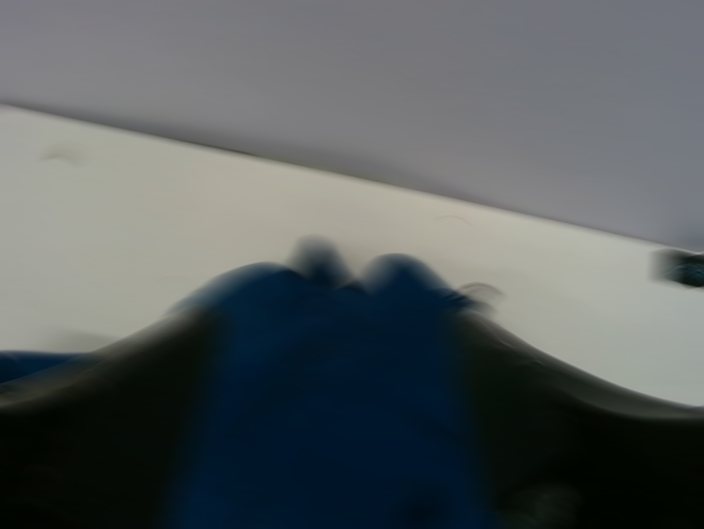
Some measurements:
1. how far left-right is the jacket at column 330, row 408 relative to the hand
1.1 cm to the left.
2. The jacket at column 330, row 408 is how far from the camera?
Approx. 33.9 cm.
